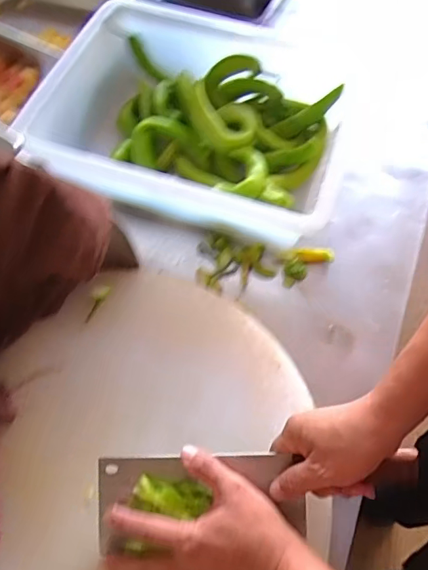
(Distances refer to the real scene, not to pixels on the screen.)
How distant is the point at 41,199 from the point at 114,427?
0.829 ft

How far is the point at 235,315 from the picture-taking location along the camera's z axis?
1.852 ft

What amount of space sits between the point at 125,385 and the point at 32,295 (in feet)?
0.47

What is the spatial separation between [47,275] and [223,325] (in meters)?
0.20

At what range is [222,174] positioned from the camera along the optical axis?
668mm

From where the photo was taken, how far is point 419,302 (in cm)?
141.7

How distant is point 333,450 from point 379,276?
28.4cm

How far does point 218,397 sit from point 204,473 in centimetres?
11.0

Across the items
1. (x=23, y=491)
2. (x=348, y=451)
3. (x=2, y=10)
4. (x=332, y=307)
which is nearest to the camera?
(x=348, y=451)

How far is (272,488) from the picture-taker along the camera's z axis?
18.03 inches

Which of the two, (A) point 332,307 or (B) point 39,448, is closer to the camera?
(B) point 39,448

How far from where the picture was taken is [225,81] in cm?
68.9

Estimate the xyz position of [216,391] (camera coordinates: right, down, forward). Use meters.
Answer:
(0.003, 0.118, 0.546)

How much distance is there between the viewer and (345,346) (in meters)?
0.59

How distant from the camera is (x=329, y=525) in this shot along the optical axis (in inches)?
18.20

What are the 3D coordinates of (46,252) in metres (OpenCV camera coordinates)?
(-0.159, -0.032, 0.466)

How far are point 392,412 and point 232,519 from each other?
164 mm

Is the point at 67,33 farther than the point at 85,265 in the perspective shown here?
Yes

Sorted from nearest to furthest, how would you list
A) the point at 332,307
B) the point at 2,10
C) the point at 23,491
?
the point at 23,491 → the point at 332,307 → the point at 2,10

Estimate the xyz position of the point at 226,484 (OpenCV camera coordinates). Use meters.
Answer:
(0.012, 0.175, 0.439)

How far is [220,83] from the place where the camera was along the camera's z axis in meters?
0.69

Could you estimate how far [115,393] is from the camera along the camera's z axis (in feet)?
1.77

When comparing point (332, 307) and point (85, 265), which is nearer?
point (85, 265)
